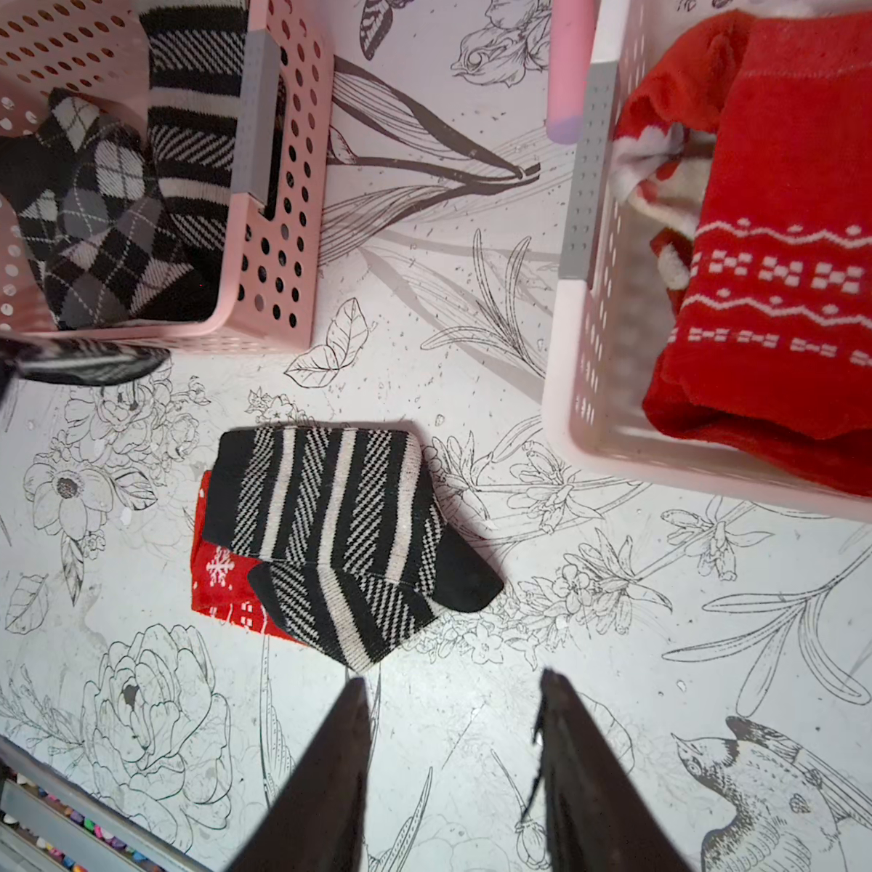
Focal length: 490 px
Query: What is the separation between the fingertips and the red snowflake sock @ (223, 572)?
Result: 25.8 cm
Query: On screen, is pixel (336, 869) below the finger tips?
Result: yes
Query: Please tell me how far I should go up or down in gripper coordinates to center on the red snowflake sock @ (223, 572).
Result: down by 12.5 cm
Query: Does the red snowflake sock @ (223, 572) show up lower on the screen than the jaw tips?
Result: no
